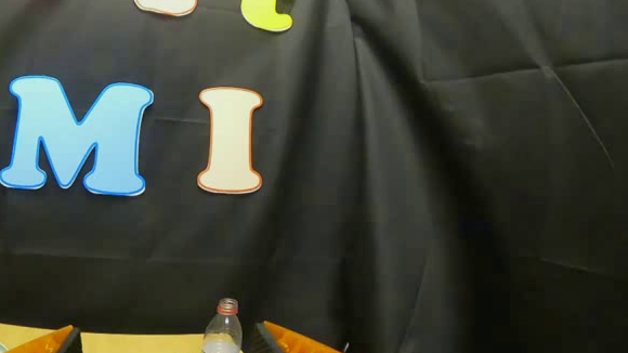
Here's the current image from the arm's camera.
<question>How much distance separates the camera from the spot at pixel [322, 283] in millimetres?</question>
<answer>901</answer>
<question>The spot at pixel [210, 201] is how far from the camera in millimetres?</question>
<answer>826</answer>
<question>If I drew a straight line from the spot at pixel [322, 283] to the spot at pixel [290, 17], how long would it be in millimetres?</question>
<answer>888</answer>
<question>What depth would a depth sensor at the camera report for the spot at pixel [290, 17] in millimetres?</question>
<answer>1016</answer>
